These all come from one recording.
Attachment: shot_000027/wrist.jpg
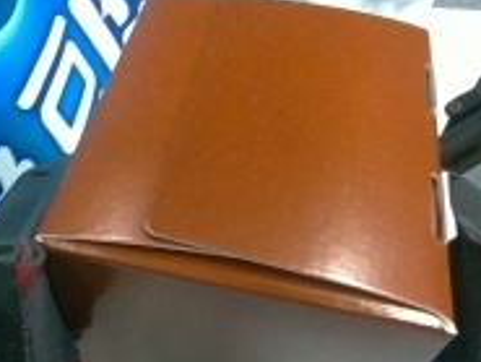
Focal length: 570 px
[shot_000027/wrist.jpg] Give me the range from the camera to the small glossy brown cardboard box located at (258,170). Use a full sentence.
The small glossy brown cardboard box located at (258,170) sits 0.079m from the camera.
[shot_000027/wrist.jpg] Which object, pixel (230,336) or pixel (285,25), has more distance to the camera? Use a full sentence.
As for pixel (230,336) and pixel (285,25), the farther away is pixel (285,25).
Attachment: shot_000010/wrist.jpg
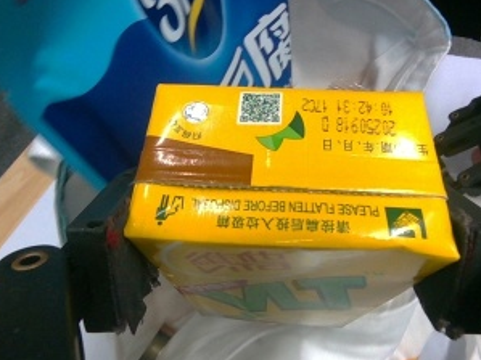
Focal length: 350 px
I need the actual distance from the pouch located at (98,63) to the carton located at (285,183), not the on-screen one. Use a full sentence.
The distance from the pouch located at (98,63) to the carton located at (285,183) is 0.073m.
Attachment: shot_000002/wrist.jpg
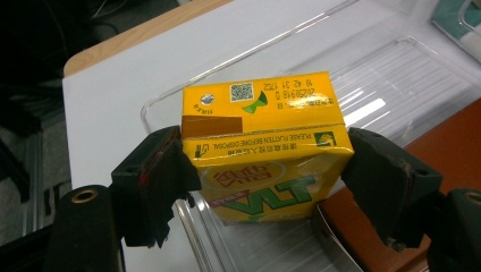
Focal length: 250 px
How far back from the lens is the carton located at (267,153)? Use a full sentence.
The estimated depth of the carton located at (267,153) from the camera is 0.097m.
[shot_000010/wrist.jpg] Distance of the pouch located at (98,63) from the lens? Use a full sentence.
Measured from the camera, the pouch located at (98,63) is 0.108m away.
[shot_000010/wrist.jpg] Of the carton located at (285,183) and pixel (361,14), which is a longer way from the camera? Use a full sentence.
Measured from the camera, the farther of the carton located at (285,183) and pixel (361,14) is pixel (361,14).
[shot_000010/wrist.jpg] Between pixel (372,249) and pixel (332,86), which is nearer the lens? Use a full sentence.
Of pixel (332,86) and pixel (372,249), the camera is closer to pixel (372,249).
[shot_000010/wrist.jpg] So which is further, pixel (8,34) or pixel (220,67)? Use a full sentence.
Seen from the camera, of pixel (8,34) and pixel (220,67) the further one is pixel (220,67).
